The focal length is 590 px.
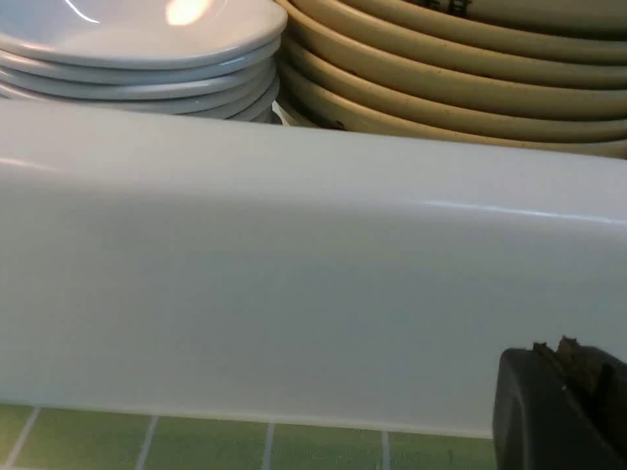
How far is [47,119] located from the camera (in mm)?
155

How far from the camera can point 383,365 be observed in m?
0.198

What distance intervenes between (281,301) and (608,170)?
9.9cm

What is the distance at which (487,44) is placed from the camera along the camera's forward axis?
0.813ft

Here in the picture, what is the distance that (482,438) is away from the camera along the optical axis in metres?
0.230

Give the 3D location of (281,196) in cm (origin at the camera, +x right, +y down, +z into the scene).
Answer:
(-0.8, -1.0, 14.6)

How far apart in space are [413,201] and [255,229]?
0.135 ft

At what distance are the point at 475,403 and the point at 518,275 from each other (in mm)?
72

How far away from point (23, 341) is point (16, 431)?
0.148 feet

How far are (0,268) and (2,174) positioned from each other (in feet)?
0.126

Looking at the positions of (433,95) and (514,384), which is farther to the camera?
(433,95)

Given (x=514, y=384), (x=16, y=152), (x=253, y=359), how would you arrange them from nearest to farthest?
(x=514, y=384)
(x=16, y=152)
(x=253, y=359)

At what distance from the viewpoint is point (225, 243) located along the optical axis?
15.7cm

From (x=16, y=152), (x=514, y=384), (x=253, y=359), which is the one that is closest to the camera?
(x=514, y=384)

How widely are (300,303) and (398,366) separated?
4.6 centimetres

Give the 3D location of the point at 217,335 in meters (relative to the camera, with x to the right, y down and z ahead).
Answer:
(-0.031, 0.033, 0.191)

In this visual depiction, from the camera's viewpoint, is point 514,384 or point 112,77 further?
point 112,77

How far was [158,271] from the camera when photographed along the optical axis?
0.552 ft

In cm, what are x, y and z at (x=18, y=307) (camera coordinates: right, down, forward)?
(-9.1, 2.3, 18.5)

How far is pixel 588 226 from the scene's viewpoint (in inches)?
5.82

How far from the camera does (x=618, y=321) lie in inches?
6.78

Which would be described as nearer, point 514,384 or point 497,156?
point 514,384

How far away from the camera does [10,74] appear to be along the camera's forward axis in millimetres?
230
